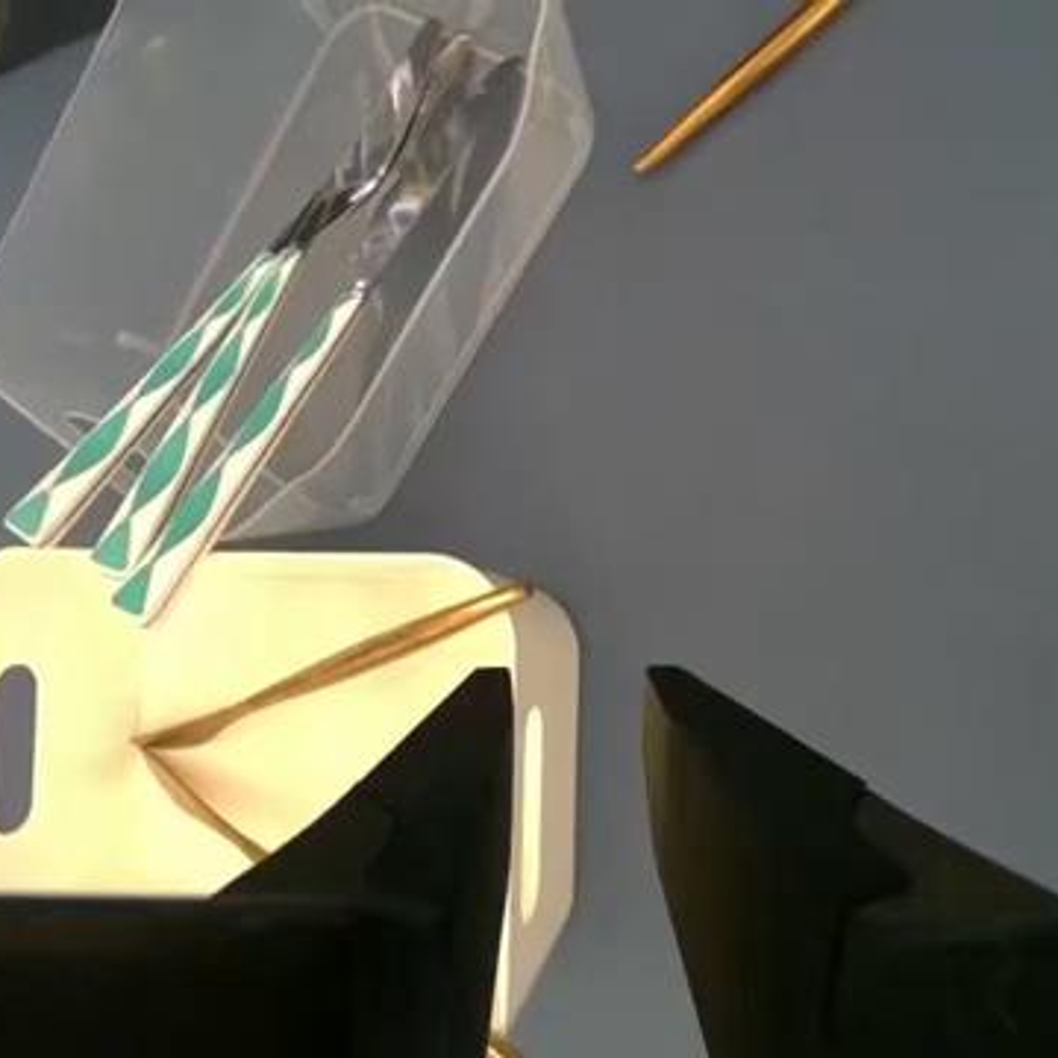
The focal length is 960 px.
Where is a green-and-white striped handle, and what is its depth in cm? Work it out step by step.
Position in the image: (213, 501)
Endpoints: (133, 614), (359, 291)
Size in the image = √((359 - 133)² + (614 - 291)²) = 394 px
Physical size ≈ 11.6 cm
Distance from the camera = focal length · physical size / size in the image = 960 · 11.6 / 394 = 28.3 cm
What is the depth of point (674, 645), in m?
0.302
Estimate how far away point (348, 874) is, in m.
0.060
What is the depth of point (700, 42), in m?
0.309
